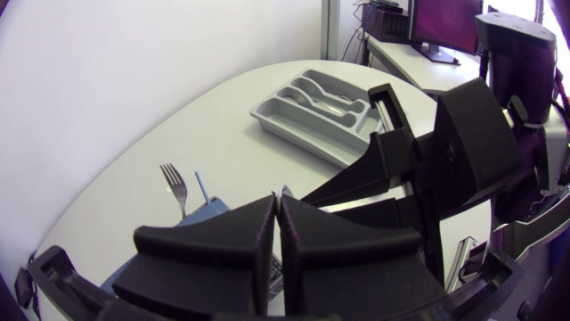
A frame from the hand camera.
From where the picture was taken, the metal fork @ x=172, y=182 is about 251 millimeters away.
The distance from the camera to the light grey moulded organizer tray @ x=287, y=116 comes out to 539 millimeters.
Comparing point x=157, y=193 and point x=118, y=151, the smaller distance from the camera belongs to point x=157, y=193.
